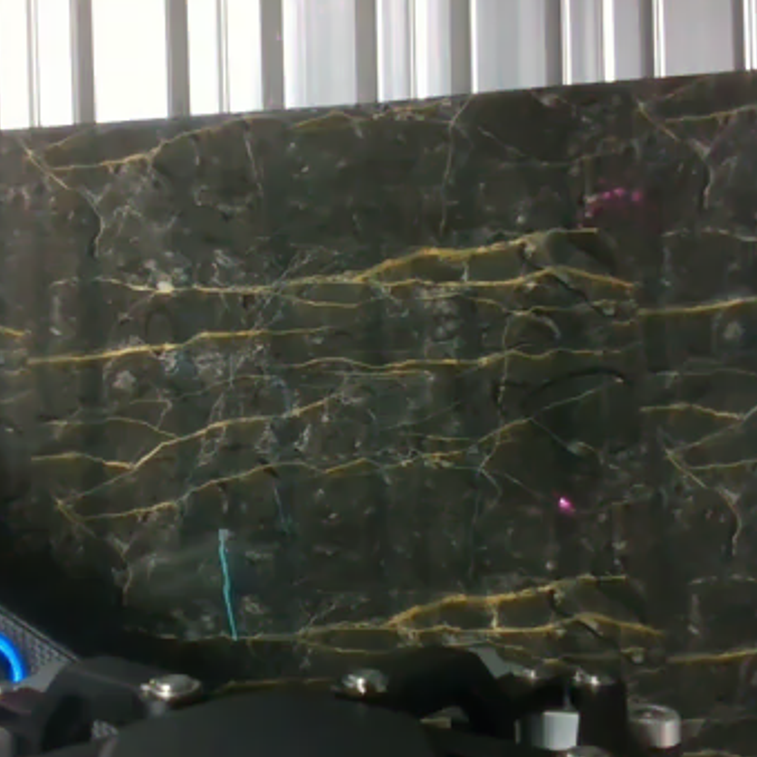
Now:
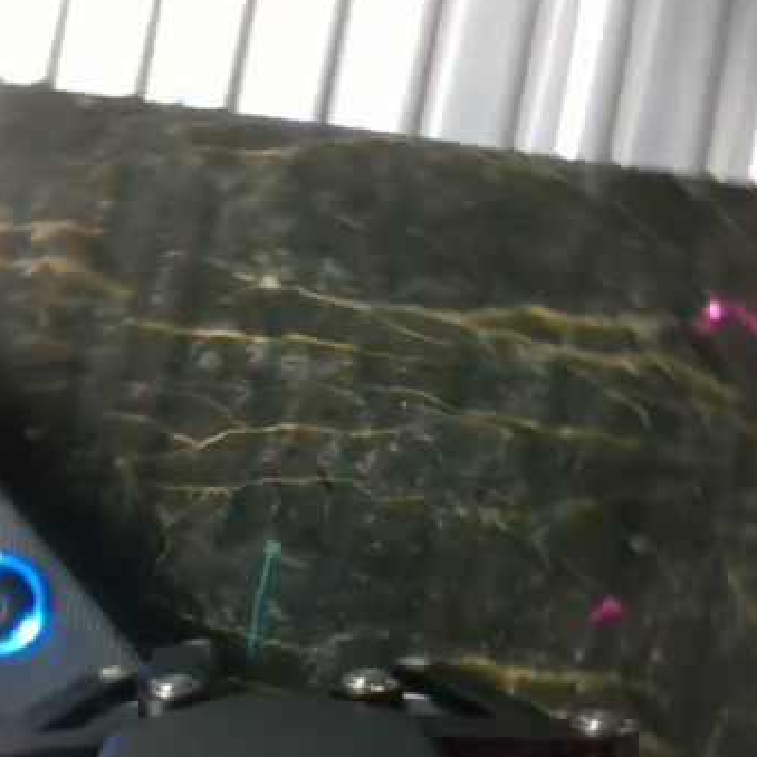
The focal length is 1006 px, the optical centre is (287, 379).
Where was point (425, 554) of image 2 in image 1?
[390, 516]
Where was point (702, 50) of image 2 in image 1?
out of view
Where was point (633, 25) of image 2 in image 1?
out of view
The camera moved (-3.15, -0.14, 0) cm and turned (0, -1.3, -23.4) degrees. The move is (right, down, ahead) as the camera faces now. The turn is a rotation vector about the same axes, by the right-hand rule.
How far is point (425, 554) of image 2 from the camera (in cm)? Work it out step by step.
Same point in image 1: (390, 516)
Lens distortion: small
Corrected for the turn = (390, 516) rotated by (0, 1.3, 23.4) degrees = (349, 551)
Disparity in x = 349 - 425 = -76 px
Pixels from centre = 349 - 287 = 62 px
Depth = (focal length · move right - pixels from centre · move ahead) / disparity = (1006 · (-3.15) - 62 · 0) / (-76) = (-3168.9 - 0) / (-76) = -3168.9 / (-76) = 41.7 cm
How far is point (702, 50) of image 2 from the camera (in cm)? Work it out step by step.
Same point in image 1: out of view, so can't triangulate
Depth ≈ 42.4 cm
